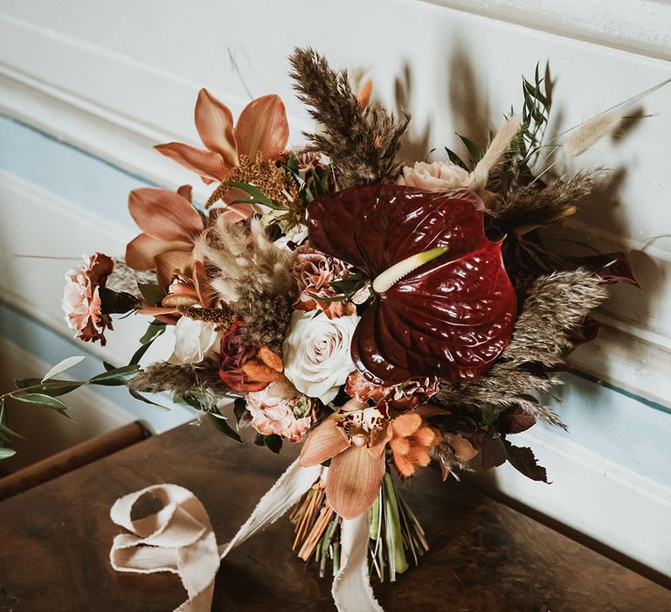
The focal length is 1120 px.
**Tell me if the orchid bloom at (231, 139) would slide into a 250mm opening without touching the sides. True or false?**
true

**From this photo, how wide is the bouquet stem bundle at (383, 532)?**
In reality, the bouquet stem bundle at (383, 532) is 9.9cm wide.

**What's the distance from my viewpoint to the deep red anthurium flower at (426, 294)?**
The range from the camera to the deep red anthurium flower at (426, 294) is 77.5cm.

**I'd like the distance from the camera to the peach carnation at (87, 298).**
The depth of the peach carnation at (87, 298) is 86.7cm.

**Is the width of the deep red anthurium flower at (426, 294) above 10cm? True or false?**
true

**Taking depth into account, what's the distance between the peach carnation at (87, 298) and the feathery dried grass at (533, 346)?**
The direct distance between the peach carnation at (87, 298) and the feathery dried grass at (533, 346) works out to 34.2cm.

